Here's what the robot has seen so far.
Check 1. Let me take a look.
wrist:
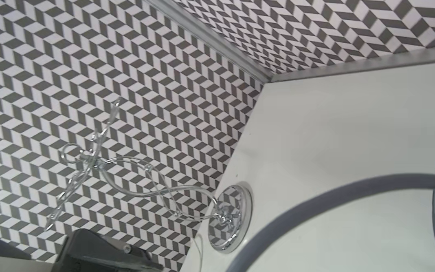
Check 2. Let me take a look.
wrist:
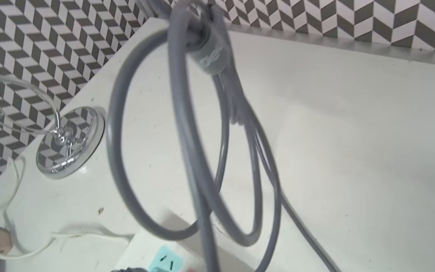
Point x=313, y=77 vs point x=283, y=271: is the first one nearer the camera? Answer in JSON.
{"answer": false}
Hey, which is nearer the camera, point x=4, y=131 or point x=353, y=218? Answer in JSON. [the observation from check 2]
{"answer": "point x=353, y=218"}
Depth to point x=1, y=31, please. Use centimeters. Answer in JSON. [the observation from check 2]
{"answer_cm": 51.1}
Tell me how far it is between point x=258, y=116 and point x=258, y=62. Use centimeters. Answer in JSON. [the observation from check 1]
{"answer_cm": 13.7}
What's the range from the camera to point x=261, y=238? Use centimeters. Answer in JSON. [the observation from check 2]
{"answer_cm": 29.8}
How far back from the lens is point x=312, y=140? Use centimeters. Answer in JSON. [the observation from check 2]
{"answer_cm": 34.8}
